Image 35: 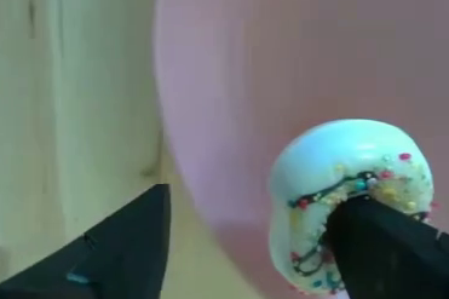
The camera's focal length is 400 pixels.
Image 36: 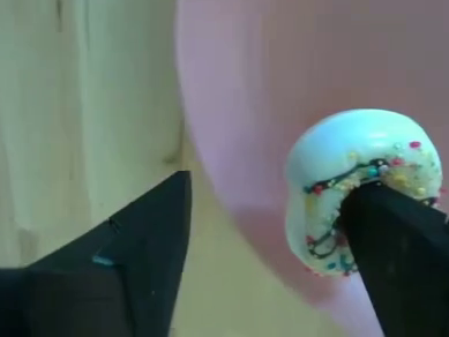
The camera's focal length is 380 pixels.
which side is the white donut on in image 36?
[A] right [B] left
A
